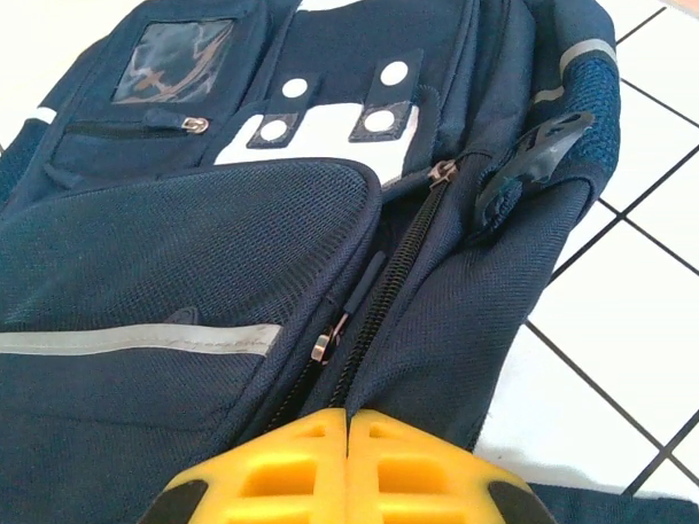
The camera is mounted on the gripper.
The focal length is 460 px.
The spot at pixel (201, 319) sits 16 centimetres from the camera.
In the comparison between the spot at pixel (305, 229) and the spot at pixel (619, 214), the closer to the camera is the spot at pixel (305, 229).
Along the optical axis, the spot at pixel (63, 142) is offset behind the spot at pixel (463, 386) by 19 centimetres.
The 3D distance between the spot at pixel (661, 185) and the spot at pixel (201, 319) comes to 30 centimetres.
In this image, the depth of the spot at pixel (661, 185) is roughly 30 centimetres.
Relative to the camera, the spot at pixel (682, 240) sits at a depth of 28 centimetres.
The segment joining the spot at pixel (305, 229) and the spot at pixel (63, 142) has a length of 22 centimetres.
